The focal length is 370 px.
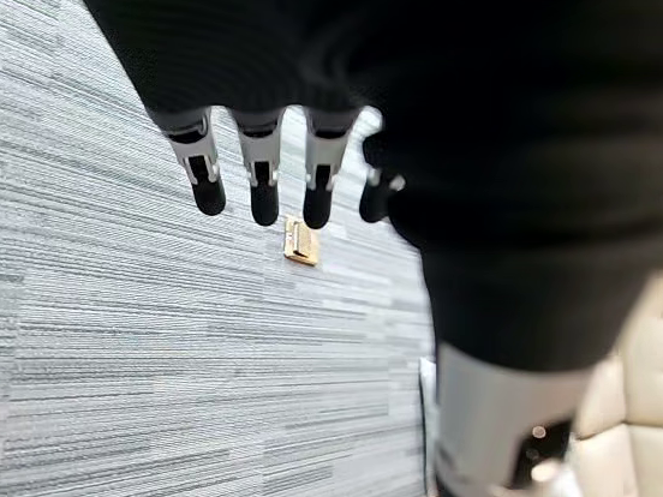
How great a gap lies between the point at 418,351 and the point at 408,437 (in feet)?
0.93

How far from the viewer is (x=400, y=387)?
118.8 centimetres

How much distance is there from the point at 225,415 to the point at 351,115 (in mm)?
781

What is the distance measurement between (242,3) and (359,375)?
3.539 feet

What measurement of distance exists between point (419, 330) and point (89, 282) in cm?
103.5

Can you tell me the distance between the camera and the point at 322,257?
104.4 cm

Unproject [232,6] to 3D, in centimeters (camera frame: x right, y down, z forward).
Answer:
(-1.7, -4.2, 6.8)

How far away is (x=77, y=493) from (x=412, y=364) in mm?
981

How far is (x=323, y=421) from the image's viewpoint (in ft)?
3.06

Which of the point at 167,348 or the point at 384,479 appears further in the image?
the point at 384,479

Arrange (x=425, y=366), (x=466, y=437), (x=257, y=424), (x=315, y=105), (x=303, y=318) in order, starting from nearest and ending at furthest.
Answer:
(x=466, y=437), (x=315, y=105), (x=257, y=424), (x=303, y=318), (x=425, y=366)

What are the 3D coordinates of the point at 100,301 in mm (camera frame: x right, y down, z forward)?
(-401, 93, 632)

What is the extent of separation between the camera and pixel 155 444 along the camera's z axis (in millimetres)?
646

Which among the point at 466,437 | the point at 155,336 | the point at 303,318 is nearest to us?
the point at 466,437

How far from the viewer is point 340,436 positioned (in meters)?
0.96

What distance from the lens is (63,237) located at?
0.61m

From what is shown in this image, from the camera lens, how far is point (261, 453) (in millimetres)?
790

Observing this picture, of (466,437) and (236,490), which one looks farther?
(236,490)

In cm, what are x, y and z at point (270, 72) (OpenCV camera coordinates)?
(-1.4, -3.9, 8.6)

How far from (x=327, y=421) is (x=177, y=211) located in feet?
2.07

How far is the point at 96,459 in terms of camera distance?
579mm

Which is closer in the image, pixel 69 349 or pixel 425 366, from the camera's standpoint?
pixel 69 349

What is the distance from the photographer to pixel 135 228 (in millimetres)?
701
